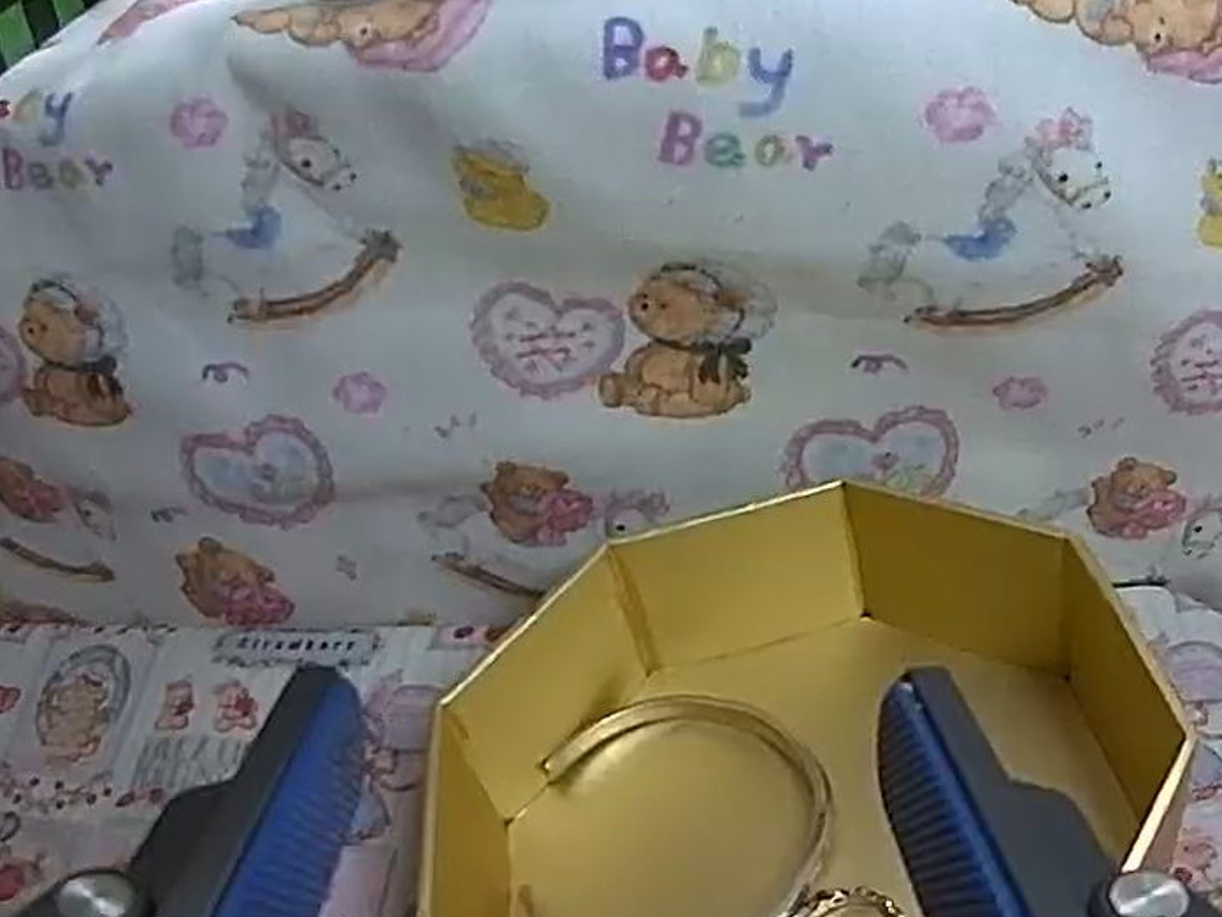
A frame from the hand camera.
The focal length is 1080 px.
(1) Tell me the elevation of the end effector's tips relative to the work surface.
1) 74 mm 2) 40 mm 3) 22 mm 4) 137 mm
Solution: 1) 74 mm
